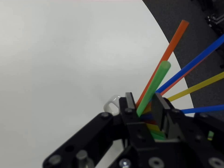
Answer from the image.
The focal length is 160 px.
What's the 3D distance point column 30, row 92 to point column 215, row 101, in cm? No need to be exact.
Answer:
242 centimetres
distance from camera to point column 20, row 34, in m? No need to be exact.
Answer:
0.30 metres
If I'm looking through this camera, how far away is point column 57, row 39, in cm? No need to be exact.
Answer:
34 centimetres
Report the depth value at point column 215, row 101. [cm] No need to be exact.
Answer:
214 centimetres
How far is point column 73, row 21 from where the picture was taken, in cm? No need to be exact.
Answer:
38 centimetres
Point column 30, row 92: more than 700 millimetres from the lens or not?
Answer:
No
